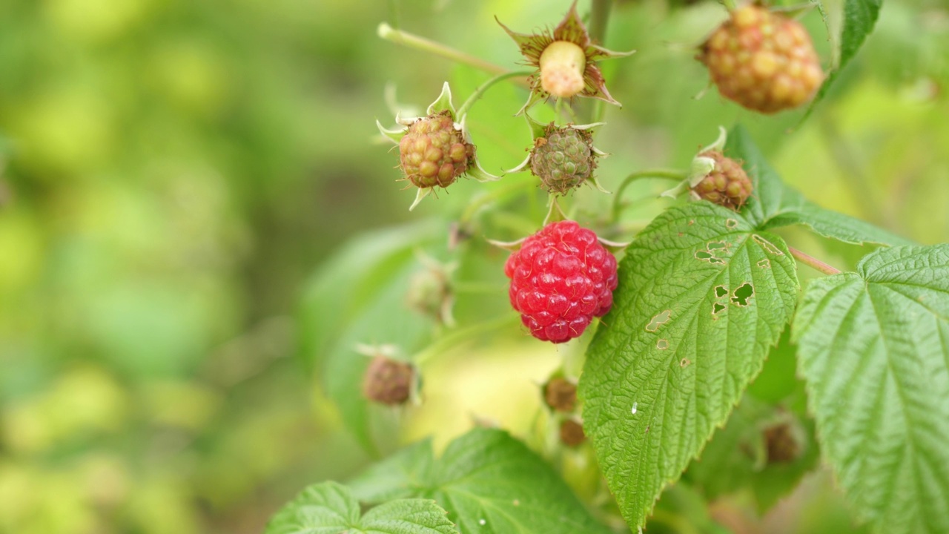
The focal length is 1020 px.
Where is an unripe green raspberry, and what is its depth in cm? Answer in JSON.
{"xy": [434, 151], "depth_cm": 14.1}
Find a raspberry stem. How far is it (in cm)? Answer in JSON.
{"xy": [463, 337], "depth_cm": 18.7}
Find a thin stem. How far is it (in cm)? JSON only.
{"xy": [436, 48], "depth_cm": 16.8}
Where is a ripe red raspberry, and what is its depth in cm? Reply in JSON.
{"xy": [561, 280], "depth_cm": 13.9}
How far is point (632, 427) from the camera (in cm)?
13.9
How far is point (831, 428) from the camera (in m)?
0.123
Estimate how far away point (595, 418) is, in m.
0.142
